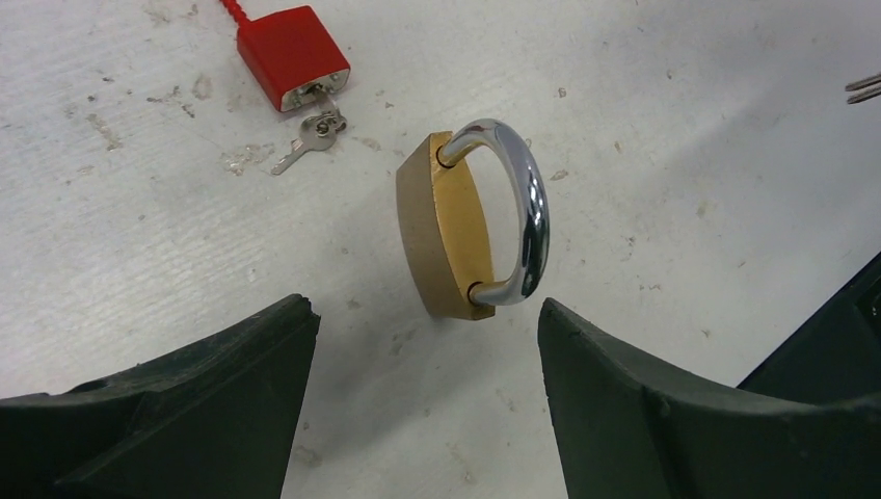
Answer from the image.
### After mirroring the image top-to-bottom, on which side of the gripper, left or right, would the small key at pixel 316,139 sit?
left

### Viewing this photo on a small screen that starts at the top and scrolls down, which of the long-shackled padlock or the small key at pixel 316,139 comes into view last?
the long-shackled padlock

